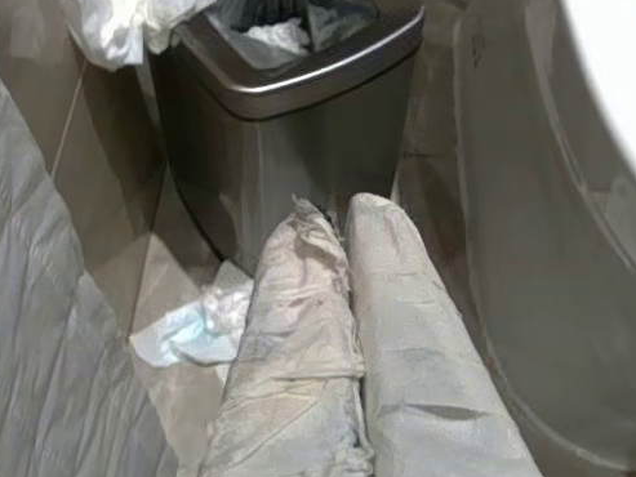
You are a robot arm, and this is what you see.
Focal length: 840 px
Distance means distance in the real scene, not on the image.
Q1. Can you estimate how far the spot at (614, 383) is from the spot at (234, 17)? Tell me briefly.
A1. Just about 47.0cm.

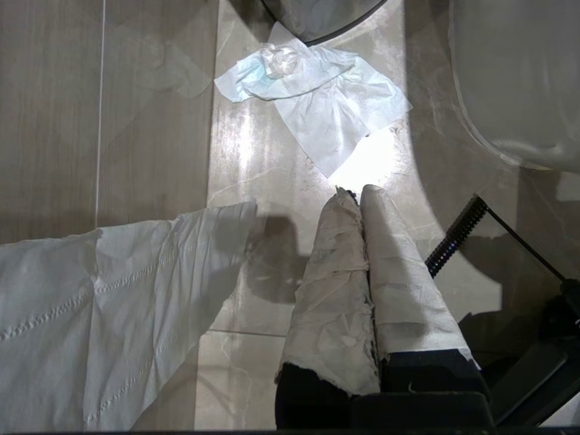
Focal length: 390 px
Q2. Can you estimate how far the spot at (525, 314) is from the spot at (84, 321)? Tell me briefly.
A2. Just about 62.5cm.

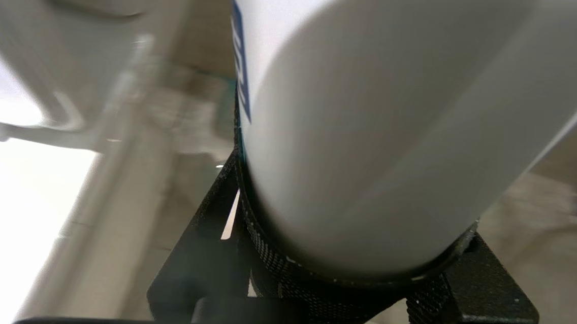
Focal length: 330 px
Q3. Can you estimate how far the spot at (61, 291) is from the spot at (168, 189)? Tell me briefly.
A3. Just about 41.5cm.

